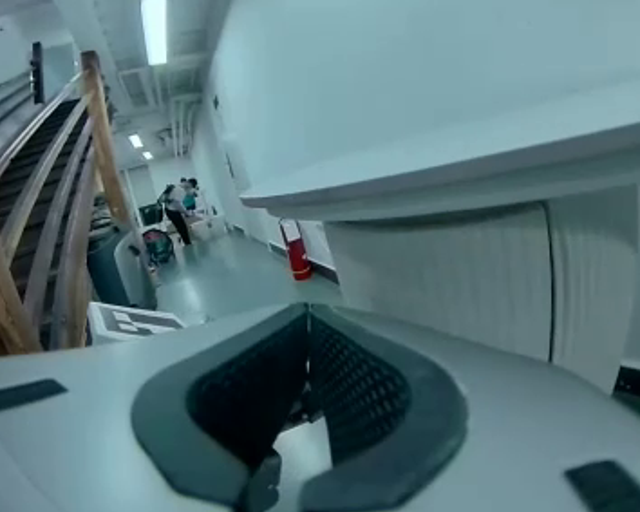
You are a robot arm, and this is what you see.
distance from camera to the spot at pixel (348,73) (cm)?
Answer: It's about 89.3 cm away.
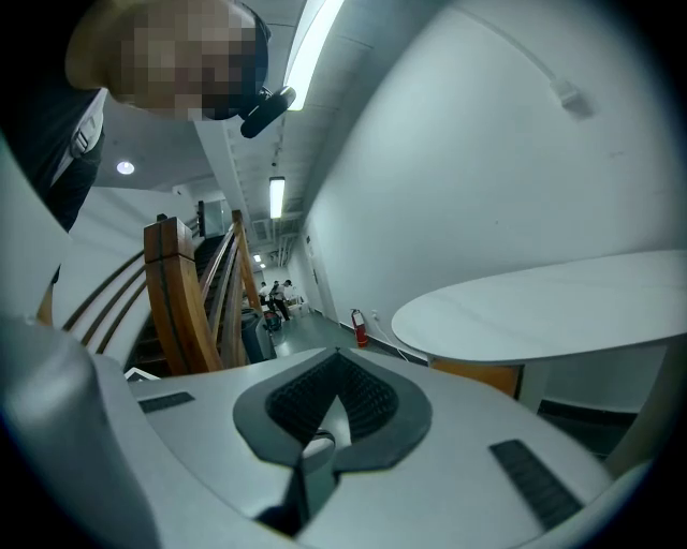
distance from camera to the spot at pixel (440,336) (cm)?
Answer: It's about 30.8 cm away.
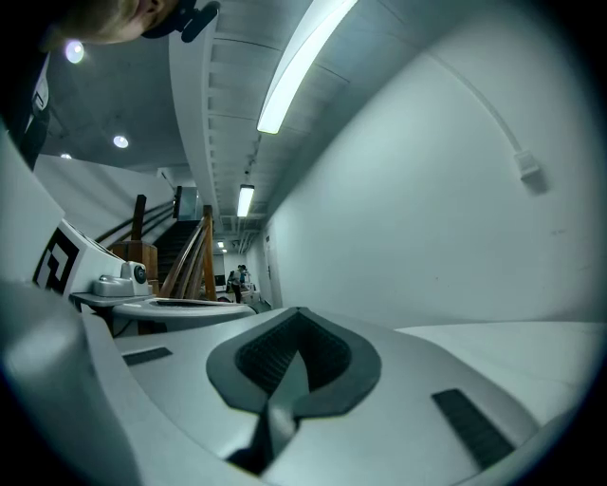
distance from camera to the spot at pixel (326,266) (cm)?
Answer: It's about 137.9 cm away.
